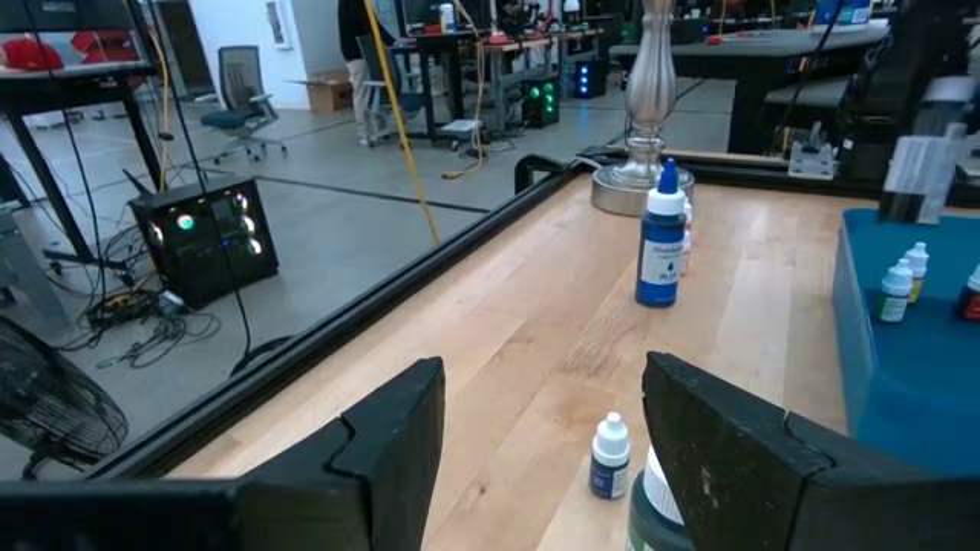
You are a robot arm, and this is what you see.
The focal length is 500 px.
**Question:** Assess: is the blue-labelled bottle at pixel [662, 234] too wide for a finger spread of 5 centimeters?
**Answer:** no

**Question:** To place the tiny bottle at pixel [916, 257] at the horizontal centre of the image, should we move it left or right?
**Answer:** left

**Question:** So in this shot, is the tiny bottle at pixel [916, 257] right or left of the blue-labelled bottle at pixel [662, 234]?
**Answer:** right

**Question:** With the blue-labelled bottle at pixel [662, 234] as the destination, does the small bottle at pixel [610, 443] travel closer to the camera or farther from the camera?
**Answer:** farther

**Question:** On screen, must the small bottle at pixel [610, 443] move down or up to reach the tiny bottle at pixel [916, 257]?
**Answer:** up

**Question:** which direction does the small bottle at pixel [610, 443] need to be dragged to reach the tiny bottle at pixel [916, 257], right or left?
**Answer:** right

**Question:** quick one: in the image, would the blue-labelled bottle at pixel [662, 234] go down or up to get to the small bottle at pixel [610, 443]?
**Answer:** down

